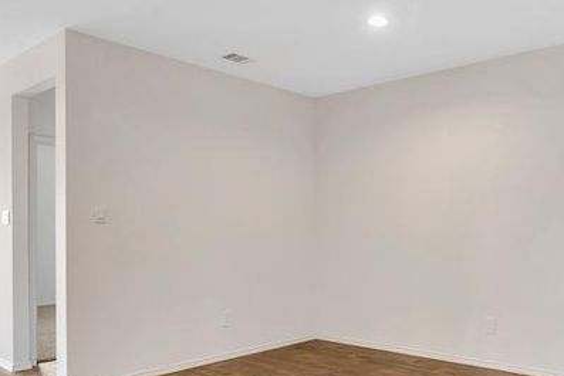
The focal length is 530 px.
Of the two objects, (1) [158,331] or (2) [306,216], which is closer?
(1) [158,331]

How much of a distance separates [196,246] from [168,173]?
649 millimetres

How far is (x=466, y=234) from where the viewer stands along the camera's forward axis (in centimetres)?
429

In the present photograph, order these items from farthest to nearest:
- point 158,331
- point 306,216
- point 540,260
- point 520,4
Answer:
1. point 306,216
2. point 158,331
3. point 540,260
4. point 520,4

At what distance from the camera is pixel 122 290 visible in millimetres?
4359

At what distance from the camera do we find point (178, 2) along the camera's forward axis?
363 cm

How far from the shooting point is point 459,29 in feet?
12.1

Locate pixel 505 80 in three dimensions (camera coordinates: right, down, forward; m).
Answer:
(1.84, -0.90, 4.14)

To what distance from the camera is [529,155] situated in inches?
154

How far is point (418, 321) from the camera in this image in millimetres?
4600

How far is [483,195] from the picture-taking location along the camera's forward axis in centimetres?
419

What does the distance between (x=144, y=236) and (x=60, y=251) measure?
582 mm

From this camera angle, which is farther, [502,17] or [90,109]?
[90,109]

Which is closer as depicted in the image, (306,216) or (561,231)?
(561,231)

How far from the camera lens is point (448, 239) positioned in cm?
443

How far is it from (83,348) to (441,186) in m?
3.00

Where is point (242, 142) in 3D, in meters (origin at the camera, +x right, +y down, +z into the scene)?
(-0.30, -0.41, 5.18)

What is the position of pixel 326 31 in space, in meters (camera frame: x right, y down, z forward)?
(0.36, -1.12, 3.94)

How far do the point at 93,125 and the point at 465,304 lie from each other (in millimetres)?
3175

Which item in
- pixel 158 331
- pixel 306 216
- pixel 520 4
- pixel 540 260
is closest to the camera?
pixel 520 4

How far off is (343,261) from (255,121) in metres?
1.61

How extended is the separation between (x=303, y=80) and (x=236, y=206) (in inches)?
52.7

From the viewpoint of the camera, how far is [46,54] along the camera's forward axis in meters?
4.56
